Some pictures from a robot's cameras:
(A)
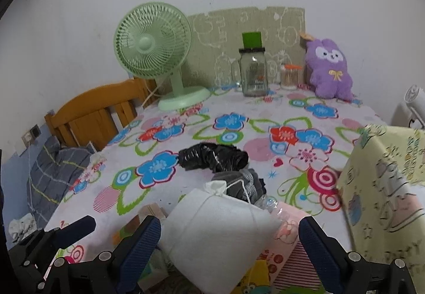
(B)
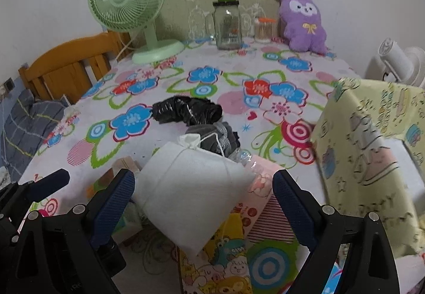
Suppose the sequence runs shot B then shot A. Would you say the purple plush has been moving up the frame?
no

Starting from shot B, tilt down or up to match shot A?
up

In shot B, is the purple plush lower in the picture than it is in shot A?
no

